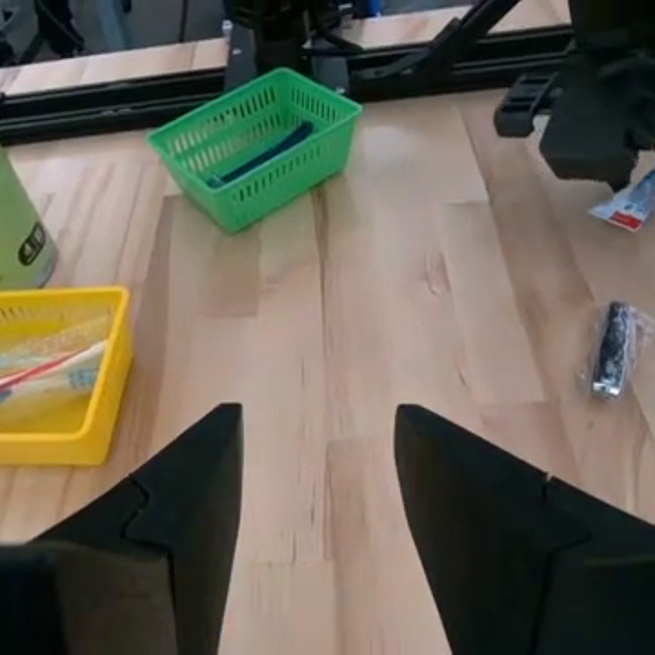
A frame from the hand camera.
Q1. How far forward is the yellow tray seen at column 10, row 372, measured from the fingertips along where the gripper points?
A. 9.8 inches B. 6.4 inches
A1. A.

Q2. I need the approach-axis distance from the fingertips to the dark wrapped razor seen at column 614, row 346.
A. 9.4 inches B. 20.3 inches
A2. A.

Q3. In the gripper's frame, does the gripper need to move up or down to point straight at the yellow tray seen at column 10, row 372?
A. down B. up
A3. A.

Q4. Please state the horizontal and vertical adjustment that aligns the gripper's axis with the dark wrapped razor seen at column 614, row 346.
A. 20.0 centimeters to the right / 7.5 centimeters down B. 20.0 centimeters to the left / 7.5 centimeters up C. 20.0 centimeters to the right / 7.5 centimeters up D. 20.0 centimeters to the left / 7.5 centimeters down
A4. A.

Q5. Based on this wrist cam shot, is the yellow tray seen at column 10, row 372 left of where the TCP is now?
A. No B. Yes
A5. B.

